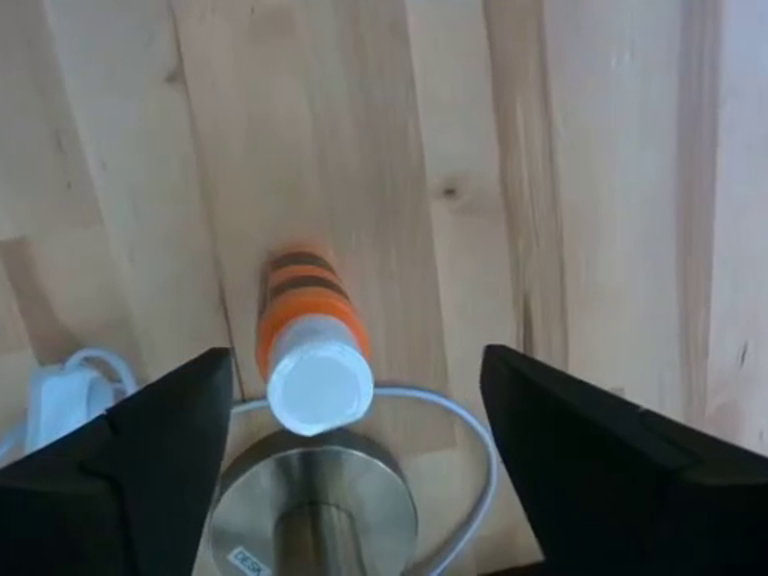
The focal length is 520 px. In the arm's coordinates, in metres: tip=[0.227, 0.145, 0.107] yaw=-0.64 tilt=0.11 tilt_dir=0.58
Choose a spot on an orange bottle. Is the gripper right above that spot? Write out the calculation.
Orange bottle: pixel (311, 335)
Going straight down, the gripper lands at: (352, 311)
Offset right in the image: about -0.013 m
Offset up in the image: about -0.001 m
Image right, in the arm's axes = (cos(yaw), sin(yaw)) = (cos(-0.64), sin(-0.64)) = (0.802, -0.597)
Image up, in the arm's axes = (-sin(yaw), cos(yaw)) = (0.597, 0.802)
Move = offset right * image right + offset up * image up = -0.013 * (0.802, -0.597) + (-0.001) * (0.597, 0.802) = (-0.011, 0.007) m
New position = tip + move = (0.227, 0.145) + (-0.011, 0.007) = (0.216, 0.152) m
Distance to move = sqrt((-0.011)^2 + 0.007^2) = 0.013 m
Lined up (within 0.02 m)? 0.013 < 0.02, so yes
